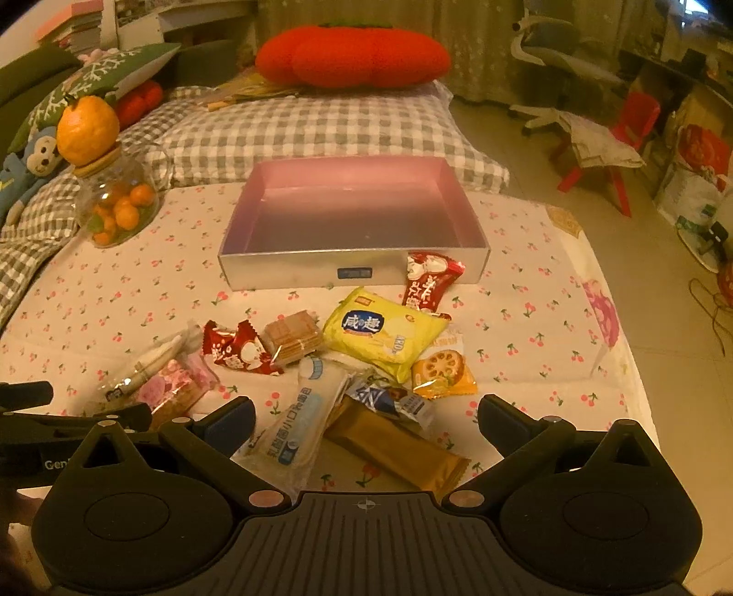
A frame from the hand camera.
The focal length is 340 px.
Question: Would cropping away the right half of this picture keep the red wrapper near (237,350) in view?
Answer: yes

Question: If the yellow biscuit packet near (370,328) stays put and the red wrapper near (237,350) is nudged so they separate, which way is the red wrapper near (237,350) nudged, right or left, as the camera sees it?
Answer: left

